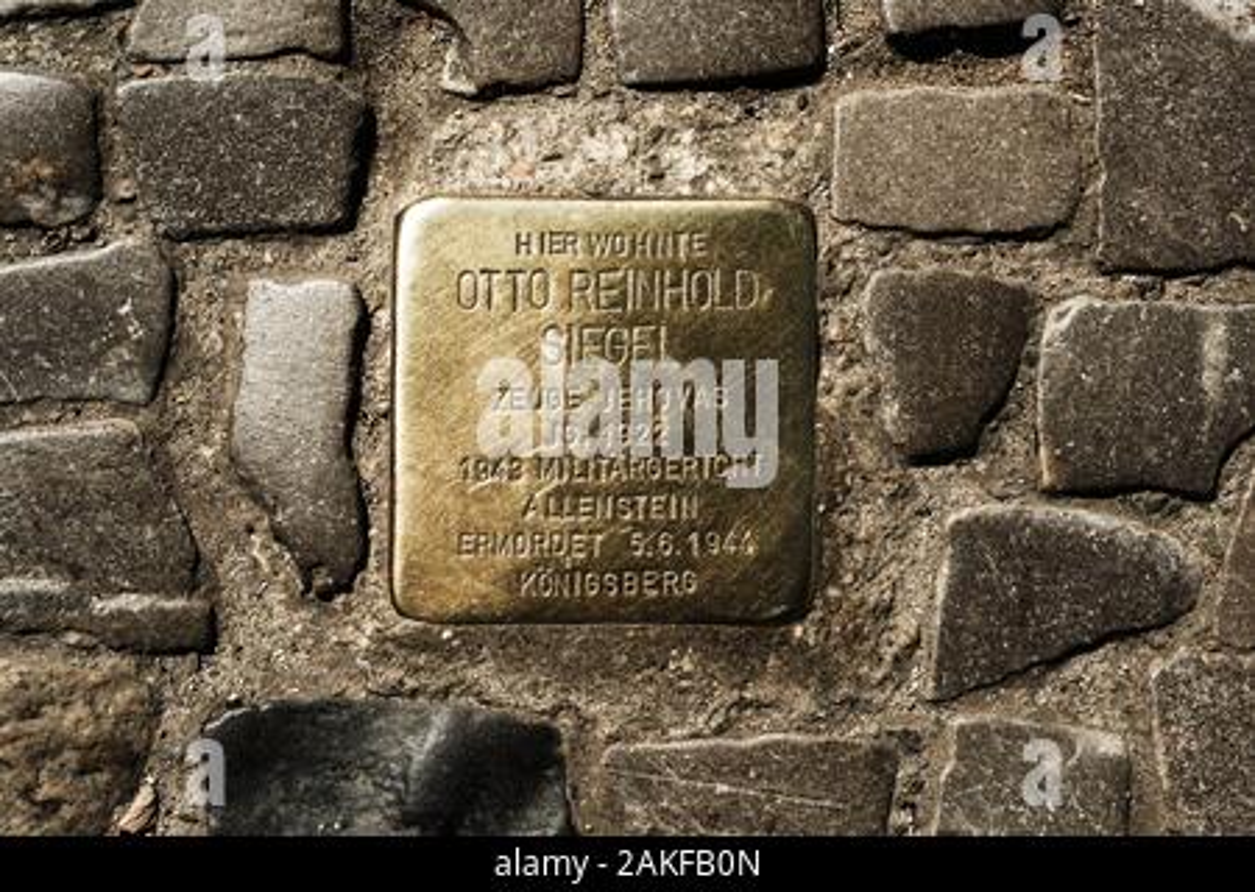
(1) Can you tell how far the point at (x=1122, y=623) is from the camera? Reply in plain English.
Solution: Around 52.5 cm.
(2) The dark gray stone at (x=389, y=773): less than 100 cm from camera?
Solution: yes
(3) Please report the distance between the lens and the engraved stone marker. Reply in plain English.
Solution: I'd estimate 52.4 cm.
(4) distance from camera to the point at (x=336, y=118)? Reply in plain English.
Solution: That's 52.8 cm.
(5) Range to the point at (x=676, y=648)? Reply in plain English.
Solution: Approximately 52.9 cm.
